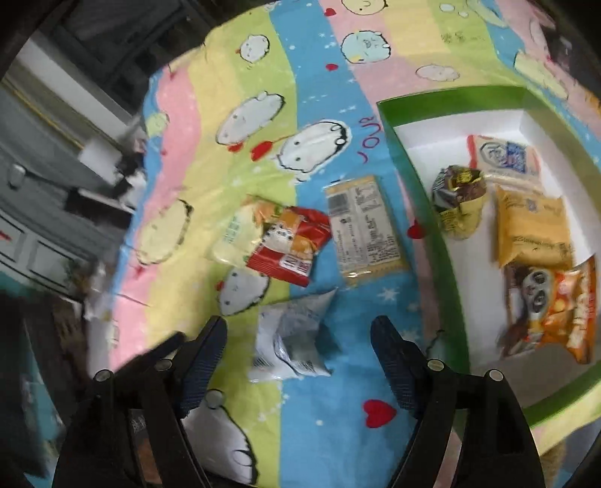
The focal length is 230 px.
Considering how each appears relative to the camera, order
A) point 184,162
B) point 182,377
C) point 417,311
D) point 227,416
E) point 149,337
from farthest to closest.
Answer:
point 184,162 → point 149,337 → point 227,416 → point 417,311 → point 182,377

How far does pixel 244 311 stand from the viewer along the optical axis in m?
0.229

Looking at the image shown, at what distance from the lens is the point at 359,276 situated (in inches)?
7.07

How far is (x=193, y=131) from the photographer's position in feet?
1.510

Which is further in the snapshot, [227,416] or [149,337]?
[149,337]

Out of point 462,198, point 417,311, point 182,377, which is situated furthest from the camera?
point 417,311

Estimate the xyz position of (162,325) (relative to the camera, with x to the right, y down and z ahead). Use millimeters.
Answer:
(-192, 97, 277)

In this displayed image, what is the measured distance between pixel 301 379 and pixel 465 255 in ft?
0.563

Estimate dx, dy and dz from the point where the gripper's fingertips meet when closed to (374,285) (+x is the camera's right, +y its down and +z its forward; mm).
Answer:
(61, -13, 54)

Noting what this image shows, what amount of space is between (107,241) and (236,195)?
1.901 meters

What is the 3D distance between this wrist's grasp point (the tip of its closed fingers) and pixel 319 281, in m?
0.081

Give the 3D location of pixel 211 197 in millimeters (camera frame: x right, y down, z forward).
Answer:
(-136, -93, 336)

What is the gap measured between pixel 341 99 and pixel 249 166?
0.607 ft

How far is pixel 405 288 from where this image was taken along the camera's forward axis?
0.559ft

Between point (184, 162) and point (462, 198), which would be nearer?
point (462, 198)

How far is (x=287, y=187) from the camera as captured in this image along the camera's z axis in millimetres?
271

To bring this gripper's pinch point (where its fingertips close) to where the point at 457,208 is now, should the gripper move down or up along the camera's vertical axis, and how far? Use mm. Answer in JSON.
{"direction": "up", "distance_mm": 71}

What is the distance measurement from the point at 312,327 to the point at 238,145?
340mm

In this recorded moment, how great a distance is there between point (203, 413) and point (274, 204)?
24.2 centimetres

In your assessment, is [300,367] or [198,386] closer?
[198,386]

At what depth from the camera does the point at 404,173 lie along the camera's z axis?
177 mm

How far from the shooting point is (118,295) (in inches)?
13.28

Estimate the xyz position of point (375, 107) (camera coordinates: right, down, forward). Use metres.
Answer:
(0.109, -0.212, 0.267)

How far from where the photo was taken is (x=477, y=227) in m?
0.155

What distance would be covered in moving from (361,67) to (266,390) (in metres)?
0.534

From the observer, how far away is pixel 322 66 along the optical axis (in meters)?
0.362

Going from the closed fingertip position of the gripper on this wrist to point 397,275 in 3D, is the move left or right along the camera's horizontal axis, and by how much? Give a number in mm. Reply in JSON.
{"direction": "right", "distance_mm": 80}
